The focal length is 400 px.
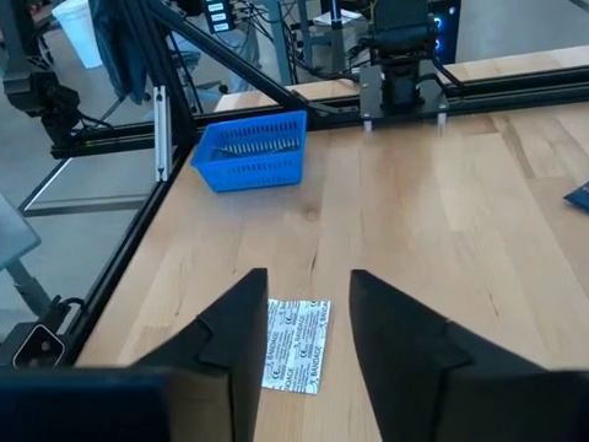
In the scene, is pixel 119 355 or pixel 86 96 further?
pixel 86 96

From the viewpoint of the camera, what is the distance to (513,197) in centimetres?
45.7

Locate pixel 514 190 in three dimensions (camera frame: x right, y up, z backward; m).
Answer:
(0.250, 0.034, -0.463)

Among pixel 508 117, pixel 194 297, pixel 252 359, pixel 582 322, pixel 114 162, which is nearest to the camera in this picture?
pixel 252 359

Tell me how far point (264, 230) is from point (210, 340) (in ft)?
1.382

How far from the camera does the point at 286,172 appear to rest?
530mm

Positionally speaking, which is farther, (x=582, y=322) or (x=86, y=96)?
(x=86, y=96)

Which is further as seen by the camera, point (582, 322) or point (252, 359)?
point (582, 322)

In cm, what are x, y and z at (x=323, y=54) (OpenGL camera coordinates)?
(21.6, 126.8, -304.1)

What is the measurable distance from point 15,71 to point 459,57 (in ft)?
9.276

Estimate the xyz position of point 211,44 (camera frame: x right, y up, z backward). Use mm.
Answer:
(-123, 260, -579)

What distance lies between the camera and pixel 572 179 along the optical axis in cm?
46.1

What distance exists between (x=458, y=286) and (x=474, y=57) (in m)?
2.849

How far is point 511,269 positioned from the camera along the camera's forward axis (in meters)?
0.383

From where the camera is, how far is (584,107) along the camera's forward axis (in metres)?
0.566

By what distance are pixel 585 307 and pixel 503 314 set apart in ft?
0.212

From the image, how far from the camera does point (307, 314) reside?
15.05 inches

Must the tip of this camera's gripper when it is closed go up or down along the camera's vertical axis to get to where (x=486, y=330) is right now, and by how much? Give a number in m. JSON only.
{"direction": "down", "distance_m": 0.074}

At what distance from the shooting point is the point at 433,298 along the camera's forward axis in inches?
14.72

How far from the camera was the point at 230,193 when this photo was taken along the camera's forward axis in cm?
55.9

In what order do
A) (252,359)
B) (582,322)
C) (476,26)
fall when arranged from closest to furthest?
(252,359) < (582,322) < (476,26)

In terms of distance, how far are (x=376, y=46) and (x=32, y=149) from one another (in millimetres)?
3148

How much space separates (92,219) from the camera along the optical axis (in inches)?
81.79

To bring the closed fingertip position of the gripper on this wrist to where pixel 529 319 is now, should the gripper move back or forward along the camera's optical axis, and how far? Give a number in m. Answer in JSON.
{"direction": "forward", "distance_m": 0.233}

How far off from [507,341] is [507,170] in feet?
0.798

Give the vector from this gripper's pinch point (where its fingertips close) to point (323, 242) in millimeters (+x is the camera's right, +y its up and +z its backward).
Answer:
(27, -6, -344)

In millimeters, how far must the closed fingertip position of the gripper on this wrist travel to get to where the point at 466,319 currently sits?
290
